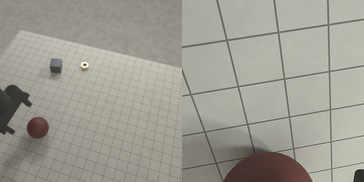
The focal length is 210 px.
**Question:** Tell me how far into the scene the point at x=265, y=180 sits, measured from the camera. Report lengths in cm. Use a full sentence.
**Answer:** Along the camera's viewing axis, the point at x=265, y=180 is 11.7cm out.

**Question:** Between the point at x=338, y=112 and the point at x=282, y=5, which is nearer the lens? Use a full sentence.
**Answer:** Measured from the camera, the closer of the point at x=282, y=5 and the point at x=338, y=112 is the point at x=282, y=5.

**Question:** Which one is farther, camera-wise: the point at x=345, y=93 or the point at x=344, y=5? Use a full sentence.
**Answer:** Comparing how far the point at x=345, y=93 and the point at x=344, y=5 are from the camera, the farther is the point at x=345, y=93.

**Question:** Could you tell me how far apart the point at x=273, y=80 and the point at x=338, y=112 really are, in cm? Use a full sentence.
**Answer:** From the point at x=273, y=80 to the point at x=338, y=112 it is 5.4cm.

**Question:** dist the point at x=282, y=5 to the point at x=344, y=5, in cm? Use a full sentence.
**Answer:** Going straight from the point at x=282, y=5 to the point at x=344, y=5 covers 3.5cm.

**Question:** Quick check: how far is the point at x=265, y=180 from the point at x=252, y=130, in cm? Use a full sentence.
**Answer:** The point at x=265, y=180 and the point at x=252, y=130 are 4.1cm apart.

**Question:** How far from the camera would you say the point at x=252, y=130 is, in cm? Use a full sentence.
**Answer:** Along the camera's viewing axis, the point at x=252, y=130 is 15.1cm out.

